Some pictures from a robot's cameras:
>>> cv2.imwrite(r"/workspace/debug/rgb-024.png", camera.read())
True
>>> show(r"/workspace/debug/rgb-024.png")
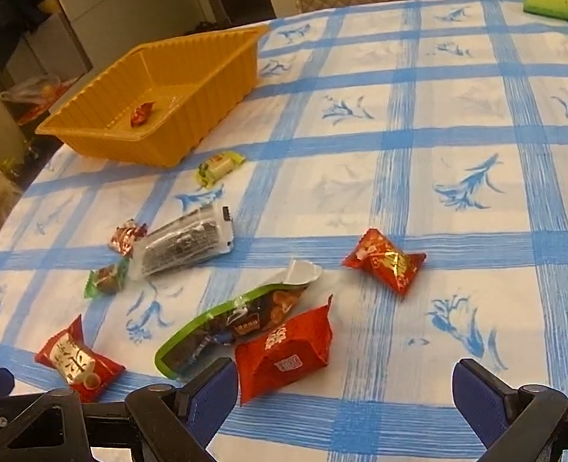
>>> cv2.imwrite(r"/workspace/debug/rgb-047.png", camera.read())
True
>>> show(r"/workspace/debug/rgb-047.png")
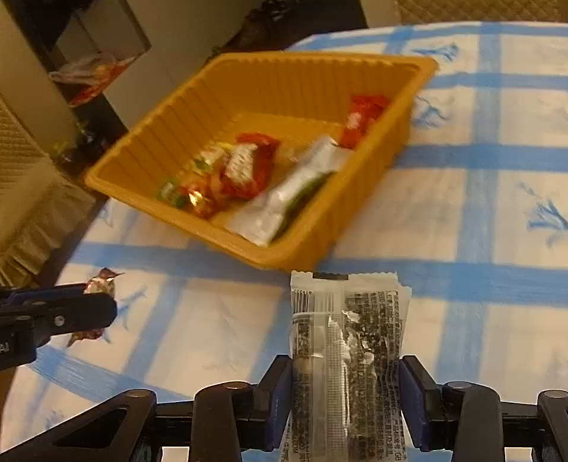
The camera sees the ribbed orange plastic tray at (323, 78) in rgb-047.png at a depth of 39.2 centimeters.
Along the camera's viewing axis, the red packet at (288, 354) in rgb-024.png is 22.4 centimeters out.
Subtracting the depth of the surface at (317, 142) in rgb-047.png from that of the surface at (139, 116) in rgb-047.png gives 178.1 centimeters.
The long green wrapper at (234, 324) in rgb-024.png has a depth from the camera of 25.5 centimeters.
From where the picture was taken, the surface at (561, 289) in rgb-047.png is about 22.3 centimeters away.
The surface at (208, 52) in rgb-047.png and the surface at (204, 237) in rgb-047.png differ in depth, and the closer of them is the surface at (204, 237) in rgb-047.png.
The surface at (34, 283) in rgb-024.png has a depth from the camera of 39.9 centimeters.
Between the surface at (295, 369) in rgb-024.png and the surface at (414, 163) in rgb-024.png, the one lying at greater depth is the surface at (414, 163) in rgb-024.png.
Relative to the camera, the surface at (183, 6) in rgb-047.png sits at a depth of 224.9 centimeters.
